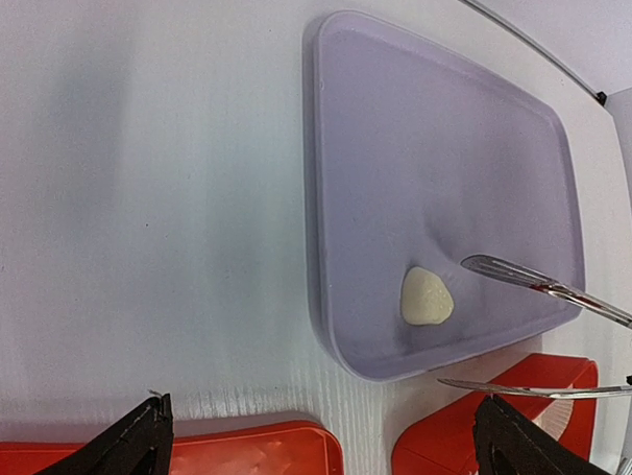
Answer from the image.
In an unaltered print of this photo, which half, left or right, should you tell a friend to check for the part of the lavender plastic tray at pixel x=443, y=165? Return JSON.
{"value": "right"}
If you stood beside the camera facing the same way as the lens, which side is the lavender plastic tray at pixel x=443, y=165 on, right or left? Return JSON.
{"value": "right"}
